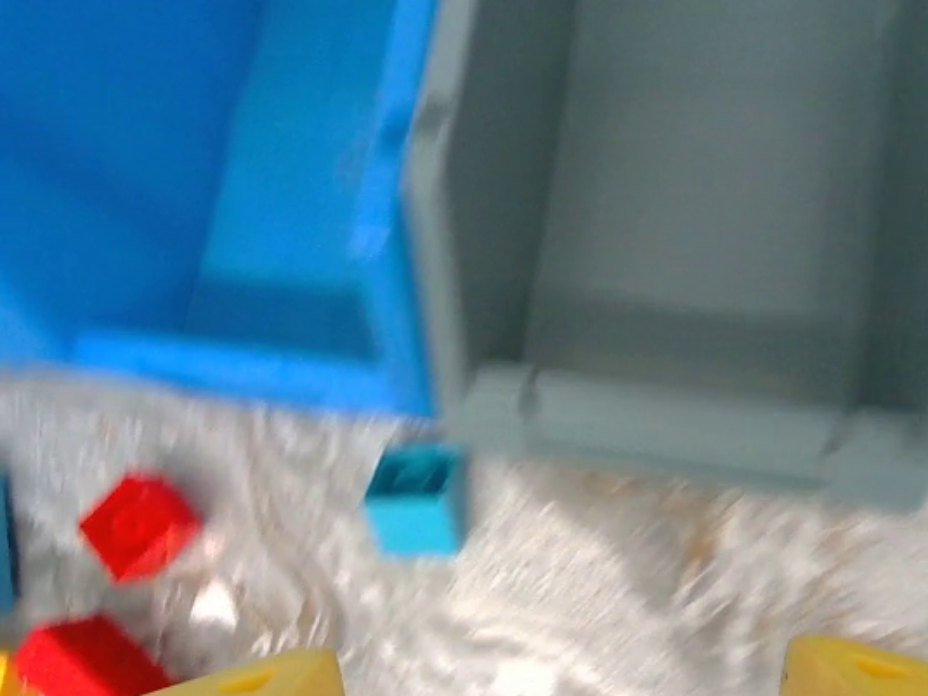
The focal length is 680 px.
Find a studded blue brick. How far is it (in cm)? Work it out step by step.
Location: (415, 499)
Edges: (415, 445), (415, 554)
Apparent size = 554 - 445 = 109 px
Actual size ≈ 4.2 cm
Depth = focal length × actual size / apparent size = 680 × 4.2 / 109 = 26.2 cm
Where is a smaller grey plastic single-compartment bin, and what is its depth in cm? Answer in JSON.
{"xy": [731, 242], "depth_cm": 26.8}
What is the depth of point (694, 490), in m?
0.258
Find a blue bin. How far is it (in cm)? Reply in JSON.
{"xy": [198, 151], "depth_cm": 28.9}
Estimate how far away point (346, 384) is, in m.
0.225
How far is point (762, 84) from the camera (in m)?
0.278
